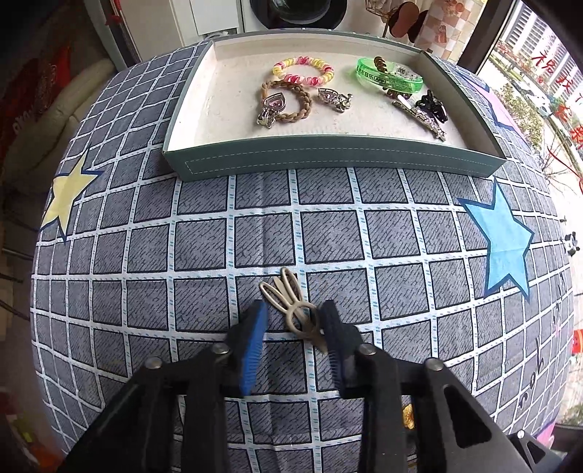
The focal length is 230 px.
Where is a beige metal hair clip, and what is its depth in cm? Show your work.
Location: (286, 291)
Edge pixels: (285, 323), (313, 304)
Size in the image = sqrt((313 - 285)^2 + (323 - 304)^2) = 34 px
Actual size: about 1.9 cm
Distance from the camera = focal length * actual size / size in the image = 230 * 1.9 / 34 = 12.9 cm
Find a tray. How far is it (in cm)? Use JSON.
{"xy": [213, 135], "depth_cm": 16.1}
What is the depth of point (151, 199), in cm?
14.8
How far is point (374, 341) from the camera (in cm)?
12.3
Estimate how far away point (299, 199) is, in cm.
14.8
